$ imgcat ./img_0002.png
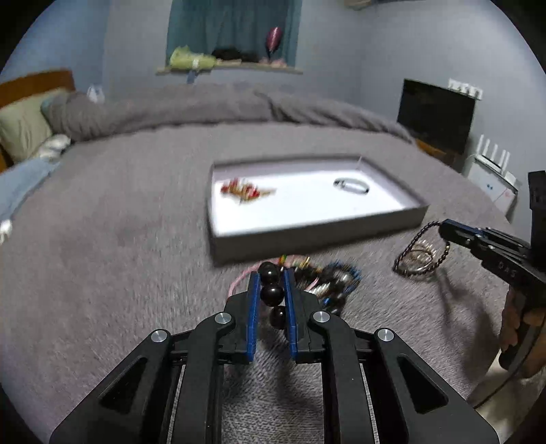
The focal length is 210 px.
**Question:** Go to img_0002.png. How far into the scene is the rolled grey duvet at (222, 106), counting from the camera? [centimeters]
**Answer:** 69.1 centimetres

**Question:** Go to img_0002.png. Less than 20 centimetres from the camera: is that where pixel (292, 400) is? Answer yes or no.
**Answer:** Yes

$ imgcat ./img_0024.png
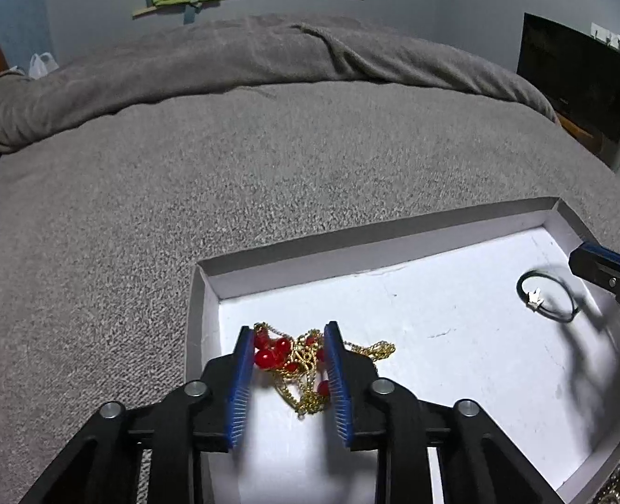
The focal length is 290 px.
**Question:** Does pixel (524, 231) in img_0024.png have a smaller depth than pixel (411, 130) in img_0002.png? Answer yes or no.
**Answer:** Yes

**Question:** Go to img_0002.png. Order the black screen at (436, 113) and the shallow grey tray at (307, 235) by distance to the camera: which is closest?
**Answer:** The shallow grey tray

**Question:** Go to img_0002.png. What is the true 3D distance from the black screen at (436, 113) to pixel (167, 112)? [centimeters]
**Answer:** 172.1 centimetres

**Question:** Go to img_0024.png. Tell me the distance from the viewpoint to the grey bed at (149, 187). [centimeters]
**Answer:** 25.2 centimetres

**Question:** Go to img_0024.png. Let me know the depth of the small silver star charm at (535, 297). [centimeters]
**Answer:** 15.8 centimetres

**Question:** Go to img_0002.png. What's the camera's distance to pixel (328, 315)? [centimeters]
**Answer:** 7.6 centimetres

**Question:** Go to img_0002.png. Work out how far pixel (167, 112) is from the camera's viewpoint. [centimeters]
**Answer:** 64.6 centimetres

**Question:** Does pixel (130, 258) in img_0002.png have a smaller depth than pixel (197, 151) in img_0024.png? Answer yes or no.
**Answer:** Yes

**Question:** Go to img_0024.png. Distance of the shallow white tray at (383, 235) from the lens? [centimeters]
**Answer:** 16.5 centimetres

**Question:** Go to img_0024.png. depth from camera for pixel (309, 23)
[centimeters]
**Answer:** 79.9 centimetres

